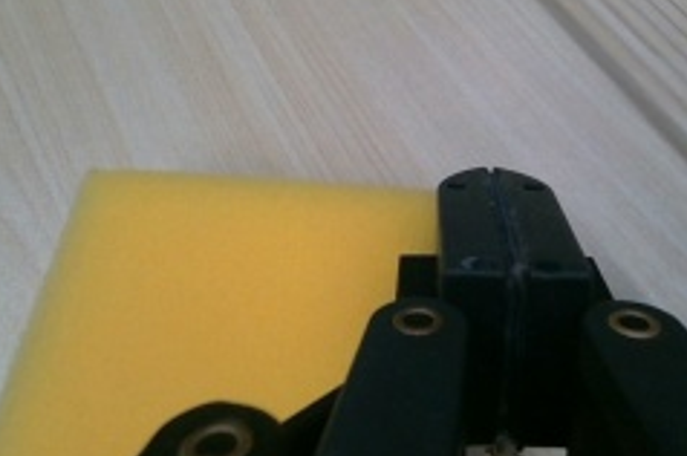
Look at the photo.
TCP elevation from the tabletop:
27 millimeters
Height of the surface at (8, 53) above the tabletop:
0 millimeters
